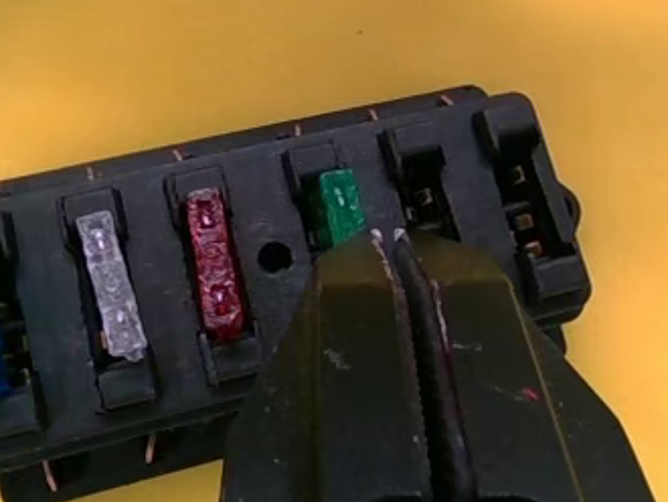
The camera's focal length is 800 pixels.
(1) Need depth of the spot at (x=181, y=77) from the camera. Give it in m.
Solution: 0.139m.
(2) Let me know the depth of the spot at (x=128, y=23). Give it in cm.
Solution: 14.0cm.
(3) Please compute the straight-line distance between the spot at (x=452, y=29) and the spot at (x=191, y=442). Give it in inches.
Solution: 3.4in.
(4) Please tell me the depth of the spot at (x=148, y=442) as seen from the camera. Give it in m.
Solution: 0.118m.
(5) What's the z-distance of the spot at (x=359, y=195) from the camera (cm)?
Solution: 11.7cm.
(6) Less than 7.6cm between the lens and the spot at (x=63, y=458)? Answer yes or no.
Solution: No.
